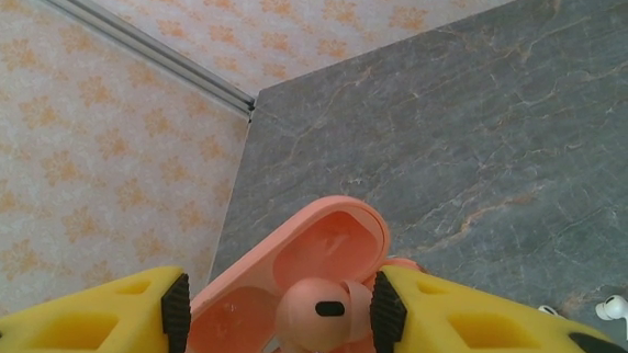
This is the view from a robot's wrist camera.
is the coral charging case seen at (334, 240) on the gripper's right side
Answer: yep
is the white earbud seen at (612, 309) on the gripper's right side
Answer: yep
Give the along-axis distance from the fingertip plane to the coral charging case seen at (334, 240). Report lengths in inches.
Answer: 0.5
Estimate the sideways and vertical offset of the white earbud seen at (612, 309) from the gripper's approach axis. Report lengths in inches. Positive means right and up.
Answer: (9.9, -7.7)
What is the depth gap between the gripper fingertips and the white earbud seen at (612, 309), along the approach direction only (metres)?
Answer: 0.160
